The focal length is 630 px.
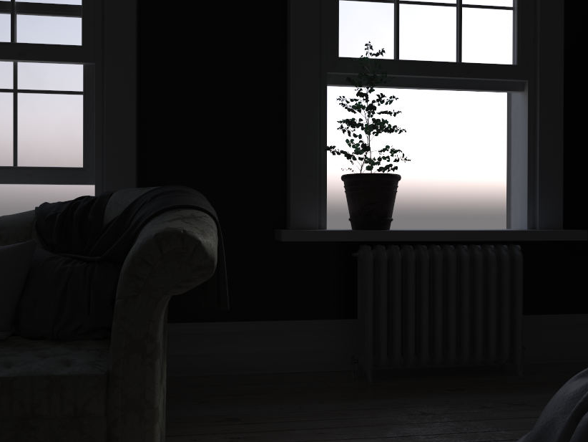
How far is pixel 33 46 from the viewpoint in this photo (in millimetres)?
3704

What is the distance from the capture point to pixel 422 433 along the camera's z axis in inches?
115

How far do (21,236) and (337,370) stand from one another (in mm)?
2081

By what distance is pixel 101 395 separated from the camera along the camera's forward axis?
2.27 m

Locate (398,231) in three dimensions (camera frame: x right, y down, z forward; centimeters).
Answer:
(64, 6, 388)

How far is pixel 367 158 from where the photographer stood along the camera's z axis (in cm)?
408

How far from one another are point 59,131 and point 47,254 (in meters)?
1.13

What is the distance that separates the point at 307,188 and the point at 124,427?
204 cm

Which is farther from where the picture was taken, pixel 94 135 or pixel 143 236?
pixel 94 135

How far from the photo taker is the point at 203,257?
2303 millimetres

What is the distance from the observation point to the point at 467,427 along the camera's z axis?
9.82 feet

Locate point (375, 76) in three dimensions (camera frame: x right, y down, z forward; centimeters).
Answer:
(49, -86, 378)

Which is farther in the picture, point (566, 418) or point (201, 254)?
point (201, 254)

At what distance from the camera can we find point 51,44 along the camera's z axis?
3.72m

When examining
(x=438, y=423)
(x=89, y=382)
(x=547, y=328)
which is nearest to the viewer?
(x=89, y=382)

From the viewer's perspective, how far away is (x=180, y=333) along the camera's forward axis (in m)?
3.94

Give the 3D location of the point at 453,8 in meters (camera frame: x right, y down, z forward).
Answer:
(1.04, -1.39, 4.16)

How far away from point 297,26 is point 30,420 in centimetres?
273

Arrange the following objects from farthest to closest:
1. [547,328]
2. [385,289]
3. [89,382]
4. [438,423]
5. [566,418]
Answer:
[547,328]
[385,289]
[438,423]
[89,382]
[566,418]

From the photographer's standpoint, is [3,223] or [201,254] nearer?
[201,254]

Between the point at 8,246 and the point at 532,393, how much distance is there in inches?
112

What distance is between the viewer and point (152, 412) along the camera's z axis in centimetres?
230

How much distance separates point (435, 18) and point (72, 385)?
10.4 feet
